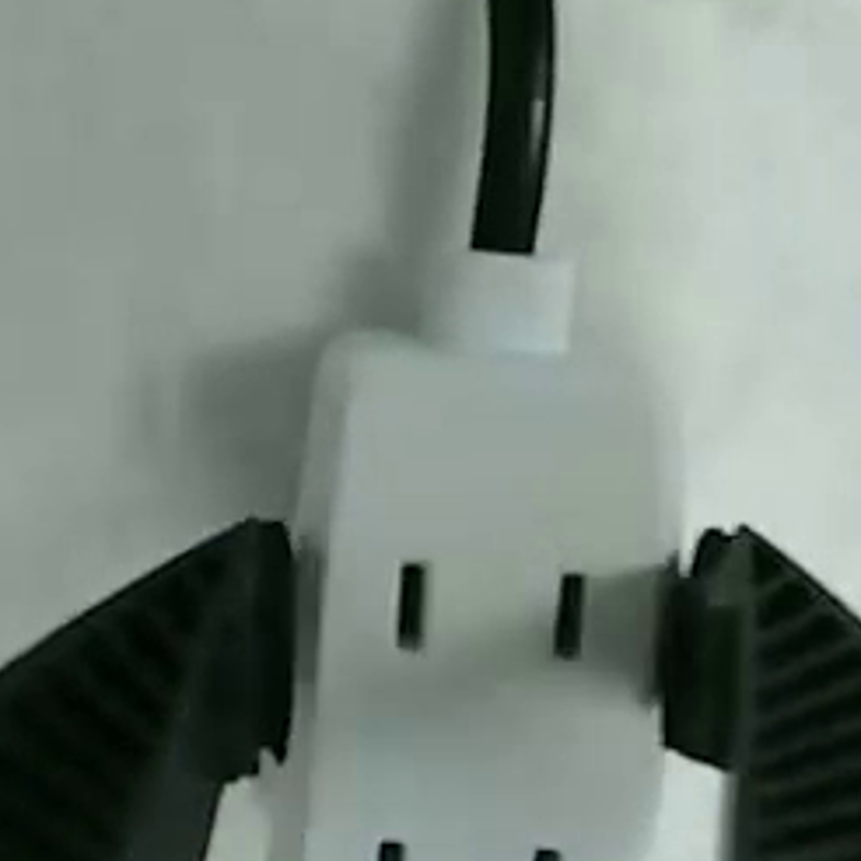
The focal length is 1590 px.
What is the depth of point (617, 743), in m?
0.12
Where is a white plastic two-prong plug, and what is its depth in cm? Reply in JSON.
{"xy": [484, 519], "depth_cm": 12.4}
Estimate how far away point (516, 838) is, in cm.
12.6
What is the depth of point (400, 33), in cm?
13.6
